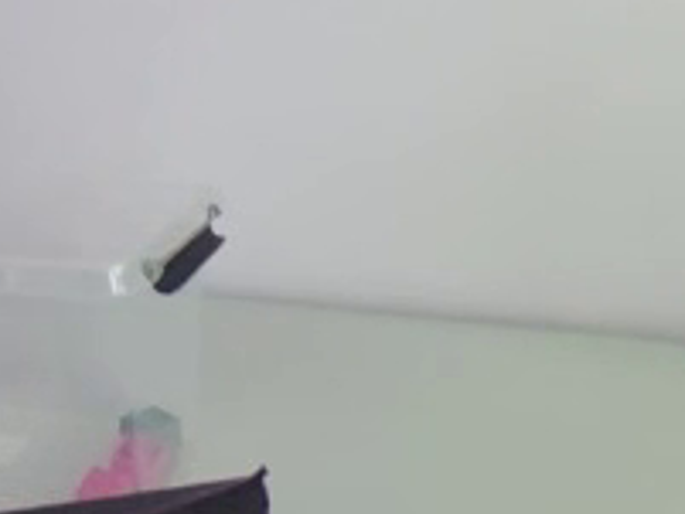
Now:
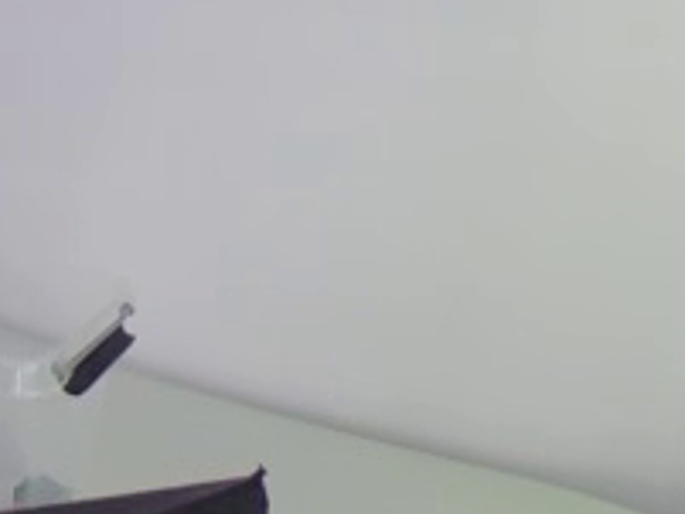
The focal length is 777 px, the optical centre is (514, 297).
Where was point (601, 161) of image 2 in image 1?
[672, 6]
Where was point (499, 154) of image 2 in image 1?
[568, 14]
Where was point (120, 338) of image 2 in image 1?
[210, 239]
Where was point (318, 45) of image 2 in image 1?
out of view
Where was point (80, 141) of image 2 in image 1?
[139, 81]
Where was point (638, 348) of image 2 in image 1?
out of view
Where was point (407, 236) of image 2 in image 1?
[488, 111]
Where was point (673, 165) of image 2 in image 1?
out of view
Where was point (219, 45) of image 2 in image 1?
out of view
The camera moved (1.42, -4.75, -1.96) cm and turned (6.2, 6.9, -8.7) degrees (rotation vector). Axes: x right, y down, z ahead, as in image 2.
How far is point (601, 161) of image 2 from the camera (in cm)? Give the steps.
In image 1: (672, 6)
Lens distortion: too large to triangulate
Estimated depth ≈ 74.9 cm
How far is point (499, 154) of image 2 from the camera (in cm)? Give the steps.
In image 1: (568, 14)
Lens distortion: too large to triangulate
Estimated depth ≈ 74.2 cm
